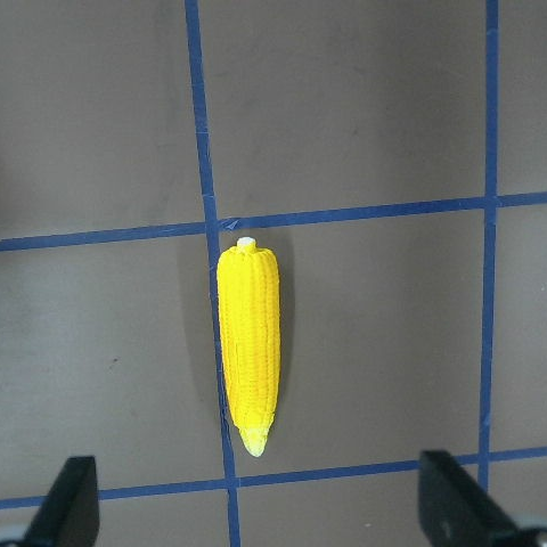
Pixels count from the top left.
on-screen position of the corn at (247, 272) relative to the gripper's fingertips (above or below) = above
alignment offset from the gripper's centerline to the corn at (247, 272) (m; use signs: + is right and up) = (0.01, 0.03)
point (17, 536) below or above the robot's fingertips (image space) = below
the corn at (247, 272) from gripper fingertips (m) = 0.25
